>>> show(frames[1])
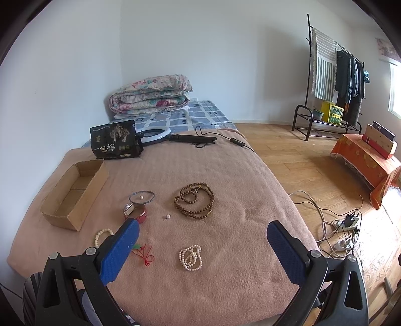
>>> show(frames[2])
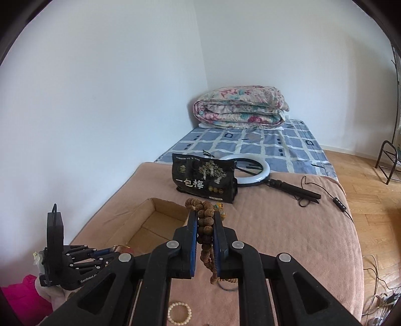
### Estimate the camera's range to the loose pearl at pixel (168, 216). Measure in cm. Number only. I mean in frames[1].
35.4

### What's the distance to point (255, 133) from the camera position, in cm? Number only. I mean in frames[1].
162.1

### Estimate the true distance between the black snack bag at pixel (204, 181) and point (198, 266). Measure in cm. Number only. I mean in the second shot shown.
28.0

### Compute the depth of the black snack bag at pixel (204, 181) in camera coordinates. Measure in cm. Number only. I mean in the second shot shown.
53.2

